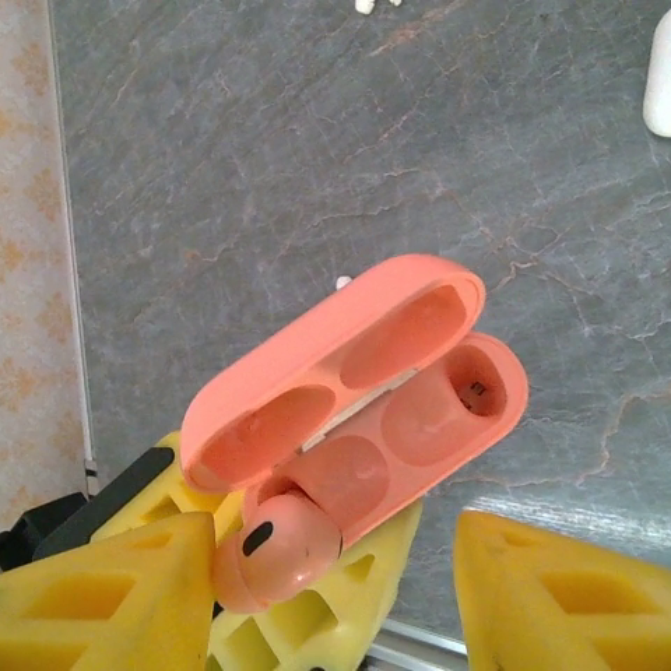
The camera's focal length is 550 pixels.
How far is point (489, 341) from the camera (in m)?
0.103
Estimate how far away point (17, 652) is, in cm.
5.8
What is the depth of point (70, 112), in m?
0.542
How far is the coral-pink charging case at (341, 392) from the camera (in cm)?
10.1
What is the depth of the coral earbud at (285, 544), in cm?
9.6
